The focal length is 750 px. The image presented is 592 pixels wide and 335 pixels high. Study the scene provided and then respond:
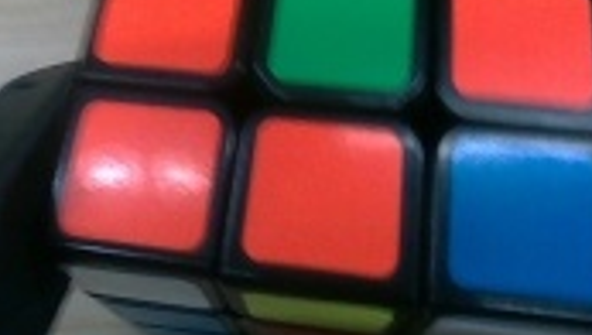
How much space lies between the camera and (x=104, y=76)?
6.8cm

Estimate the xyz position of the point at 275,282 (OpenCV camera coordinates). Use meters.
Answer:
(-0.002, 0.009, 0.062)

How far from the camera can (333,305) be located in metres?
0.06

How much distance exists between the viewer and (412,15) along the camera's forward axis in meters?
0.07

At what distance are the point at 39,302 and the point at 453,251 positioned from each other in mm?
41

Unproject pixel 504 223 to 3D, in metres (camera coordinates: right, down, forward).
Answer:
(0.017, 0.004, 0.063)

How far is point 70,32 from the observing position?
0.14 m

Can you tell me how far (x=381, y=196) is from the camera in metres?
0.06

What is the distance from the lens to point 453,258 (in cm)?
6.2

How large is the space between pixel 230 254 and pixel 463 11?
3.1 cm

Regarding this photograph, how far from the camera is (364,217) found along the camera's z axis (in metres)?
0.06

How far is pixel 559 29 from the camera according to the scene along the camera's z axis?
0.07 meters

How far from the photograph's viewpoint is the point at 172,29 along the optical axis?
0.227 feet

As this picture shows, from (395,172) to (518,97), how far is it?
13mm

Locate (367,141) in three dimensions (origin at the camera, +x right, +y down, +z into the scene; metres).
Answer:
(0.006, -0.002, 0.065)

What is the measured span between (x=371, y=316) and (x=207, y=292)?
0.01 m
